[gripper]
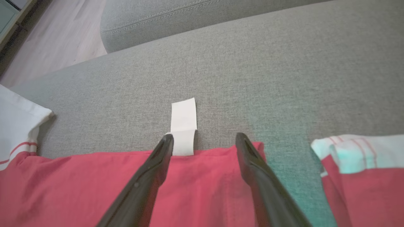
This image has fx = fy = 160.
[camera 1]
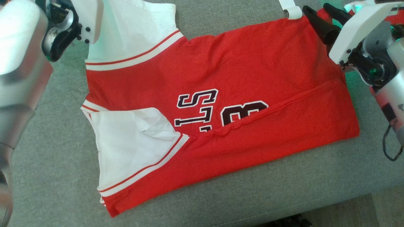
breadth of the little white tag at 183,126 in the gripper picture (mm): 25
